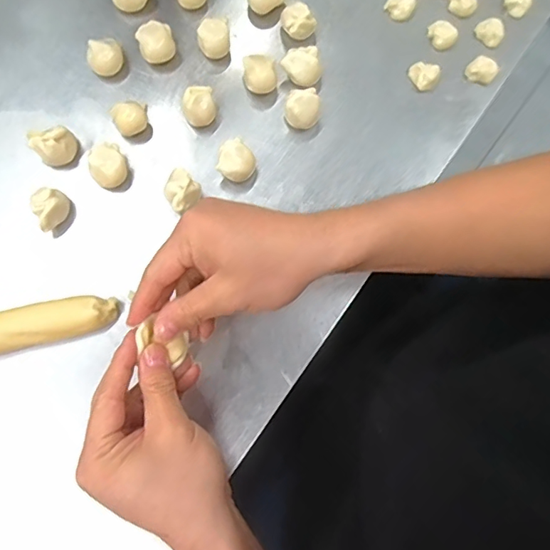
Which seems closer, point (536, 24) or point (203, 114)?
point (203, 114)

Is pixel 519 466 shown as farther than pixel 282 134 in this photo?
No

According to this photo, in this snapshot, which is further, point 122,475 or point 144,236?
point 144,236

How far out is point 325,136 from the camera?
0.47m

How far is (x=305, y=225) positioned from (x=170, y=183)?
159 mm

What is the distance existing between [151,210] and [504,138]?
60.38 inches

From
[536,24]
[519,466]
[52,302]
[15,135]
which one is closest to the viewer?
[519,466]

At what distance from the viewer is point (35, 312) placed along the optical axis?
407mm

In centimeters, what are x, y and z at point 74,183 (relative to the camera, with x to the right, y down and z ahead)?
(-18.8, -8.6, 45.6)

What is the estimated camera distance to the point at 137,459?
31.1 centimetres

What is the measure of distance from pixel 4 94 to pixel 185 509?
0.40 m

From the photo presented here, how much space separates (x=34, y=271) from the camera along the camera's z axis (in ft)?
1.40

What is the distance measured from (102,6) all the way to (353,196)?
1.041 ft

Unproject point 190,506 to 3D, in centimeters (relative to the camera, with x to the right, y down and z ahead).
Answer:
(-5.2, 14.1, 30.9)

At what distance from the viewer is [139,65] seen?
471 millimetres

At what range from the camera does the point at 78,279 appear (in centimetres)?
43.1

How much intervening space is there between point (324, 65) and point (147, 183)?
21.2 centimetres

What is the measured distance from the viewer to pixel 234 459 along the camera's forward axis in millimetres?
410

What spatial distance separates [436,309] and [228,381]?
19.7 centimetres

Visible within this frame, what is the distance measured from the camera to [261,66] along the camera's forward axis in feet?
1.47

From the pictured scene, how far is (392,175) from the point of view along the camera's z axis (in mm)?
465

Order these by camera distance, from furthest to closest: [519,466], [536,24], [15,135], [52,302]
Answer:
[536,24] > [15,135] > [52,302] > [519,466]

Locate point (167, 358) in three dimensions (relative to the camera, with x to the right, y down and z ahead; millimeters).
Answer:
(-75, 58, 350)
